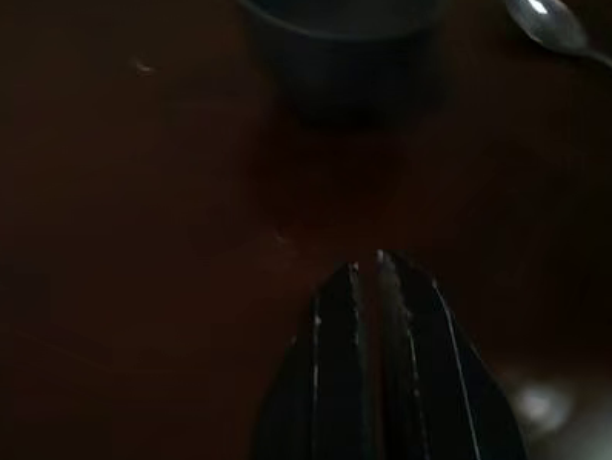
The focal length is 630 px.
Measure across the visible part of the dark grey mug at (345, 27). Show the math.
Physical span ≈ 8.7 cm
Endpoints: (246, 27), (435, 27)
Apparent span = 435 − 246 = 189 px
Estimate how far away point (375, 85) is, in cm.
29.3
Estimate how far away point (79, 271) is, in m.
0.268
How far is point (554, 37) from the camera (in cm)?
38.4
